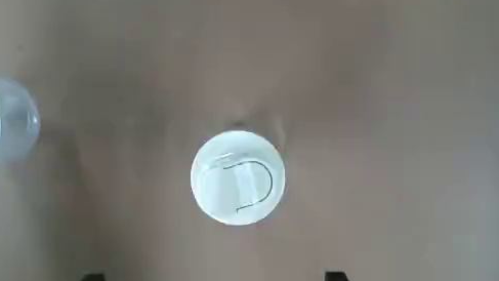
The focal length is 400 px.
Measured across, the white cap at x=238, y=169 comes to 2 inches.
